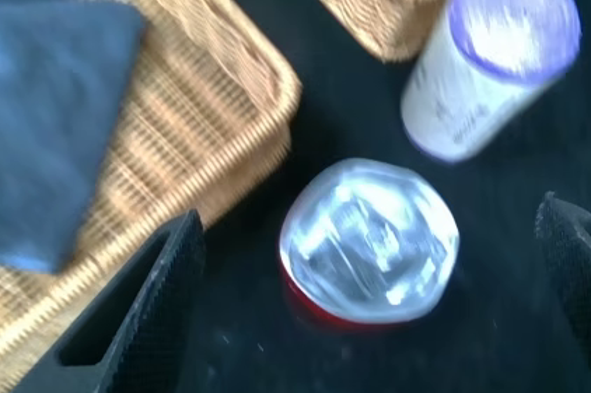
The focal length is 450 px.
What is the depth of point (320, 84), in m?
0.314
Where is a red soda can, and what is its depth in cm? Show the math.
Pixel: (367, 245)
Edge pixels: (286, 216), (451, 270)
Apparent size = √((451 - 286)² + (270 - 216)²) = 174 px
True size ≈ 5.6 cm
Depth = focal length · true size / apparent size = 450 · 5.6 / 174 = 14.5 cm
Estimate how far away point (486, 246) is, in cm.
30.0
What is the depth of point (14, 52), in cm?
23.6
